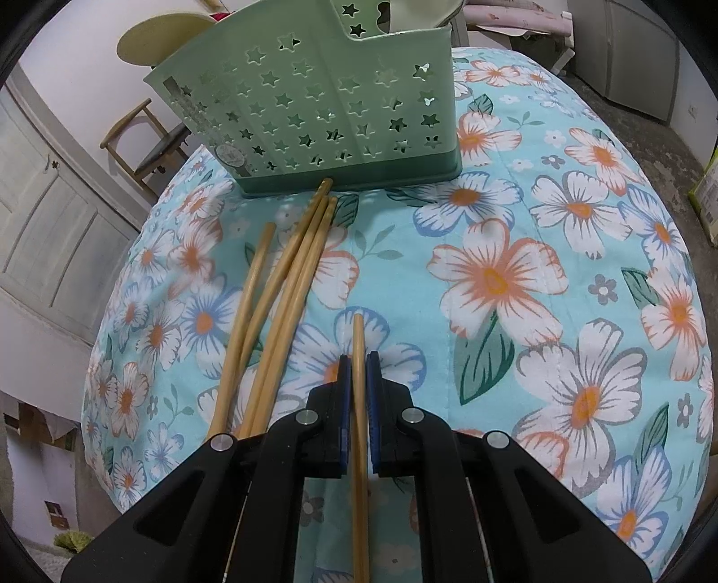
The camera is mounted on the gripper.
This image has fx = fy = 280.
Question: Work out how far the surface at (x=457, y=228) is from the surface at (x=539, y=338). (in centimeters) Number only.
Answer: 7.0

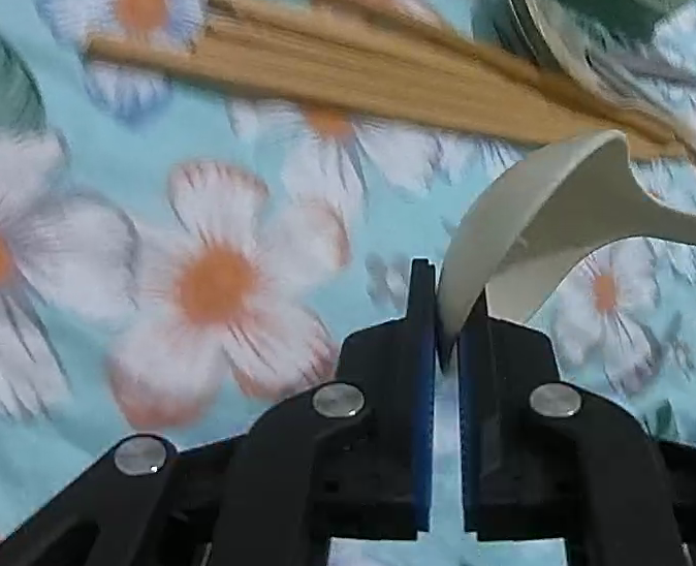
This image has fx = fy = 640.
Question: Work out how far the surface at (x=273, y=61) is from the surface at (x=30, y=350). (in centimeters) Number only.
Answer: 10.9

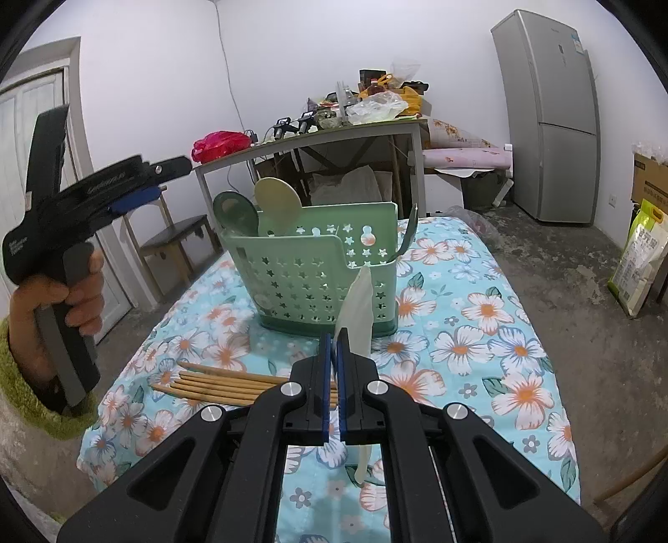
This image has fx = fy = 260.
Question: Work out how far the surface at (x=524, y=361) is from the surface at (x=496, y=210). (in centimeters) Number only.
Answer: 200.5

